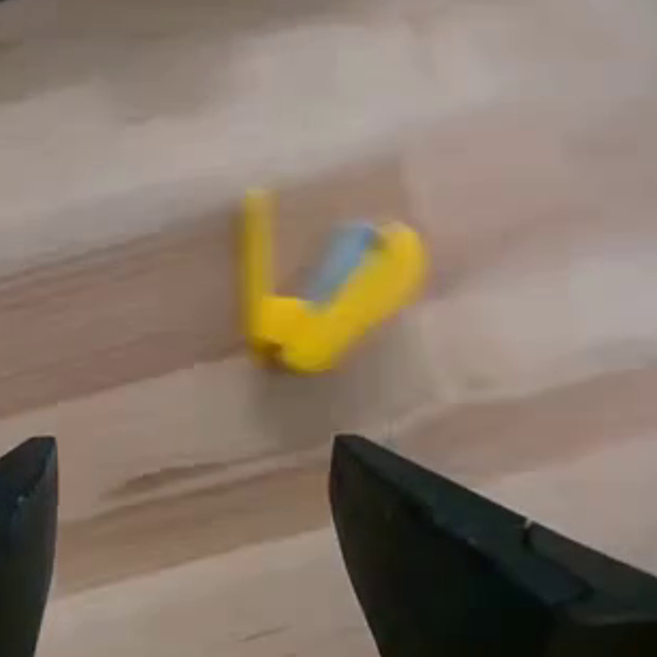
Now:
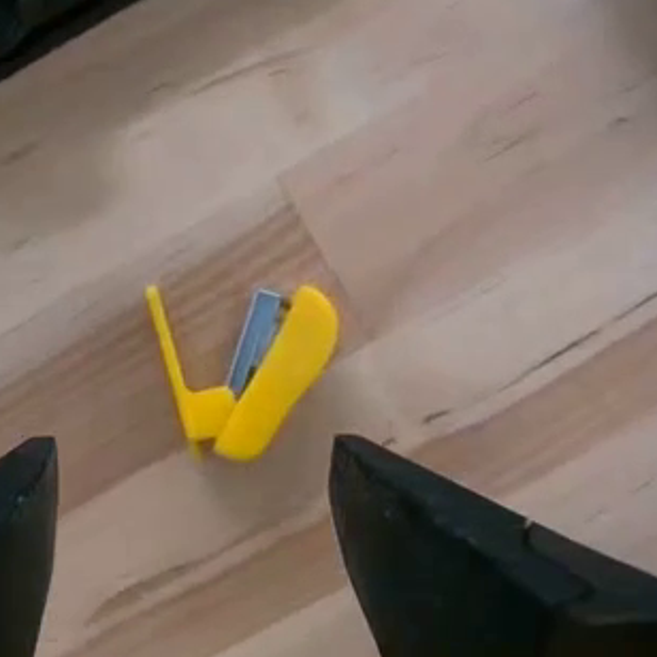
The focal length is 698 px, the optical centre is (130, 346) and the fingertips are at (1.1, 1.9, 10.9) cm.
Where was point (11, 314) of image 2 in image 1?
[106, 186]
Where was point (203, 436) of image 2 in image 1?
[271, 340]
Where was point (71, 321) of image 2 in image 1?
[163, 207]
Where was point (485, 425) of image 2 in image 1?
[523, 402]
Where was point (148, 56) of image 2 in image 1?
out of view
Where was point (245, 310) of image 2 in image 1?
[338, 236]
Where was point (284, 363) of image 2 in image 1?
[363, 296]
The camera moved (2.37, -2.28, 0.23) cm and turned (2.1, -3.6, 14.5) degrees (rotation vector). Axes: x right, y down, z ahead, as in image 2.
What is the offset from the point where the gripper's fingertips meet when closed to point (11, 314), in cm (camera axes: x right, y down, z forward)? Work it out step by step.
Same point in image 1: (106, 186)
Lens distortion: small
Corrected for the turn = (106, 186) rotated by (-2.1, 3.6, -14.5) degrees = (114, 218)
Parallax in x = 114 - 11 = 103 px
Pixels from centre = 114 - 130 = -16 px
Depth = (focal length * move right - pixels from centre * move ahead) / parallax = (698 * 2.37 - (-16) * 0.23) / 103 = (1654.26 - (-3.68)) / 103 = 1657.94 / 103 = 16.1 cm
Right of the camera = (x - centre x) * depth / focal length = (11 - 130) * 16.1 / 698 = -2.7 cm
Down from the camera = (y - centre y) * depth / focal length = (314 - 346) * 16.1 / 698 = -0.7 cm
From the fingertips = (right, down, depth) - fingertips = (-2.7, -0.7, 16.1) - (1.1, 1.9, 10.9) = (-3.8, -2.6, 5.2) cm
Between the fingers? no
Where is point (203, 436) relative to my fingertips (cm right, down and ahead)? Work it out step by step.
Same point in image 1: (271, 340)
Lens distortion: small
Corrected for the turn = (271, 340) rotated by (-2.1, 3.6, -14.5) degrees = (314, 324)
Parallax in y = 324 - 436 = -112 px
Pixels from centre = 324 - 346 = -22 px
Depth = (focal length * move down - pixels from centre * move ahead) / parallax = (698 * (-2.28) - (-22) * 0.23) / (-112) = (-1591.44 - (-5.06)) / (-112) = -1586.38 / (-112) = 14.2 cm
Right of the camera = (x - centre x) * depth / focal length = (203 - 130) * 14.2 / 698 = 1.5 cm
Down from the camera = (y - centre y) * depth / focal length = (436 - 346) * 14.2 / 698 = 1.8 cm
From the fingertips = (right, down, depth) - fingertips = (1.5, 1.8, 14.2) - (1.1, 1.9, 10.9) = (0.4, -0.1, 3.3) cm
Between the fingers? no
